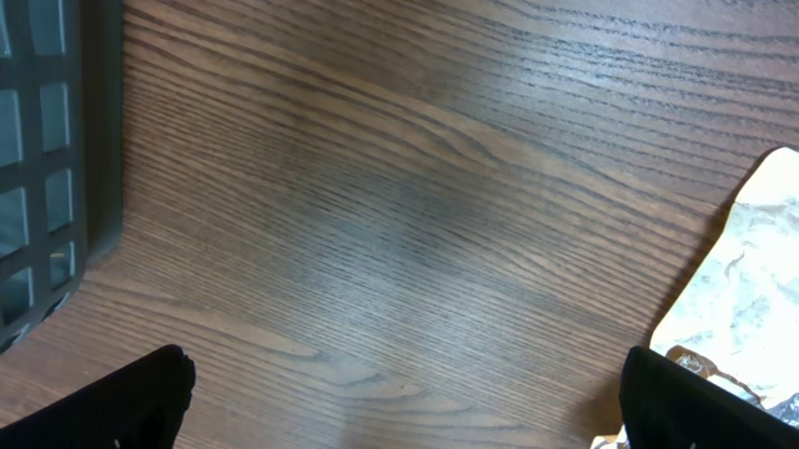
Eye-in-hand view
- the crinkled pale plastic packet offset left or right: 6.2 inches to the right.
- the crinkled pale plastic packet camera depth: 7.6 inches.
